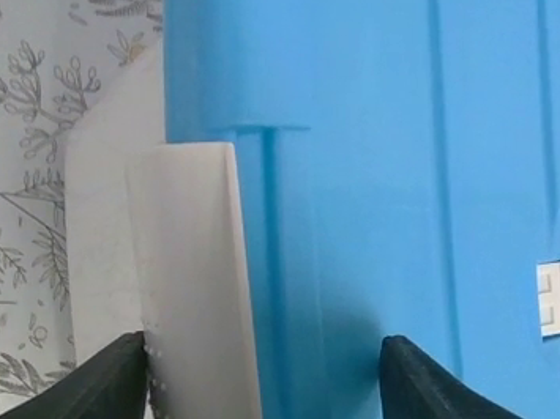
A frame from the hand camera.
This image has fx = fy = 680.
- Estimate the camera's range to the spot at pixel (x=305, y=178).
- 5.7 in.
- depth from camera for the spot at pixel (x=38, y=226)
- 12.2 in.
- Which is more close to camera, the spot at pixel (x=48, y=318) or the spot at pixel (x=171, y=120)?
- The spot at pixel (x=171, y=120).
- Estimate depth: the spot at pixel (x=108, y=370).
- 4.6 in.
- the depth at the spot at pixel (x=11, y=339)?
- 11.8 in.
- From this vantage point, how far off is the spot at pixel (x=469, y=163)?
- 7.1 in.
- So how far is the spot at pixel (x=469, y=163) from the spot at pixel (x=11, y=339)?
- 8.6 in.
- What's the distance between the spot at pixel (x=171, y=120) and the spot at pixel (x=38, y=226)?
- 7.3 in.
